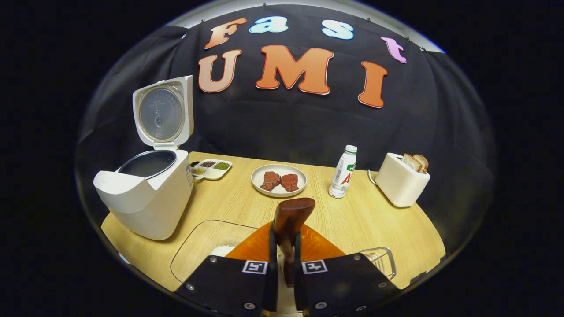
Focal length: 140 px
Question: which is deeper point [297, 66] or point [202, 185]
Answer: point [297, 66]

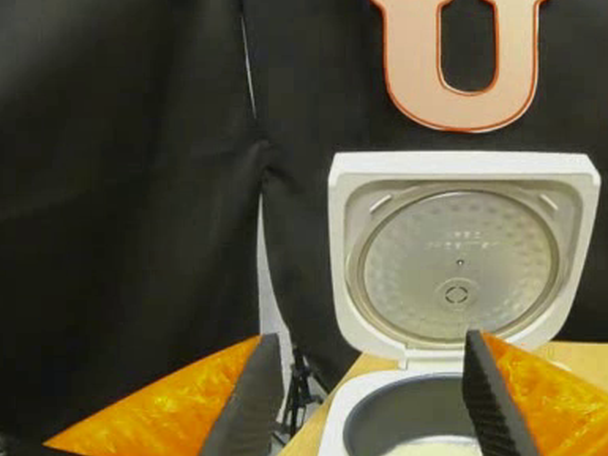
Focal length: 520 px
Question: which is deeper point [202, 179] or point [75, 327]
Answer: point [202, 179]

